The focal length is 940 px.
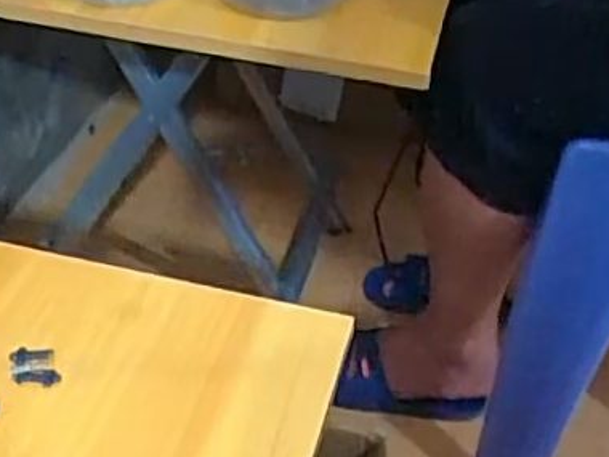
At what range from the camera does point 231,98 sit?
3.974ft

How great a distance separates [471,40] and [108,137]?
65.7 centimetres

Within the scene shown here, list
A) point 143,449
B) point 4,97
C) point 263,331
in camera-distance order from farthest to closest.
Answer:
point 4,97 → point 263,331 → point 143,449

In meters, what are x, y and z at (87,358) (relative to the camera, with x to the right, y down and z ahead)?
(-0.105, 0.063, 0.461)

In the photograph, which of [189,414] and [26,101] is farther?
[26,101]

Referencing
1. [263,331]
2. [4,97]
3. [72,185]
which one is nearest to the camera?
[263,331]

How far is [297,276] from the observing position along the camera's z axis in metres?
1.30

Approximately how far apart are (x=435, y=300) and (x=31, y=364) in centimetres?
62.9

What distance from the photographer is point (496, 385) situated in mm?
1034

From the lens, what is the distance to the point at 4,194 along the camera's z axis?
4.051 feet

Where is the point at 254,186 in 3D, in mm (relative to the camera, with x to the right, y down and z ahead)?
(-68, -56, 1274)

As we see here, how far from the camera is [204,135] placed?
123.2 centimetres

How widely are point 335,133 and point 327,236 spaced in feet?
0.47

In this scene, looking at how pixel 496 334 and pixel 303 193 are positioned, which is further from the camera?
pixel 303 193

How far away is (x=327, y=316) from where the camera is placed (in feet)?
1.61

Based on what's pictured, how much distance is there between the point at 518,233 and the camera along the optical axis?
985mm

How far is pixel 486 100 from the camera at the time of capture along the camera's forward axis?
85.2cm

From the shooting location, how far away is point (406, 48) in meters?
0.75

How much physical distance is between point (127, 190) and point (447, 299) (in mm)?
535

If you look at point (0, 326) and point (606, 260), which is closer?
point (0, 326)

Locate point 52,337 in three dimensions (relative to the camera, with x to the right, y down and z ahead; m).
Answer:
(-0.124, 0.053, 0.467)

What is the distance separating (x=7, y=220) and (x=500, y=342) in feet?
2.15

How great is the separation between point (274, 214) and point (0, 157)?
36.5 centimetres
